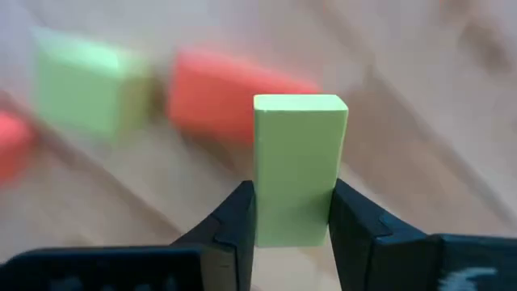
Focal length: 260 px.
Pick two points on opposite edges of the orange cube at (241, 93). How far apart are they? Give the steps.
Real size ≈ 3.7 cm
Opposite edges: (231, 141), (249, 63)
Size in the image = sqrt((249 - 231)^2 + (141 - 63)^2) = 80 px
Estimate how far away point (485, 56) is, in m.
0.117
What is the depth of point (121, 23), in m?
0.117
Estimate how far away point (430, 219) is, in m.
0.142
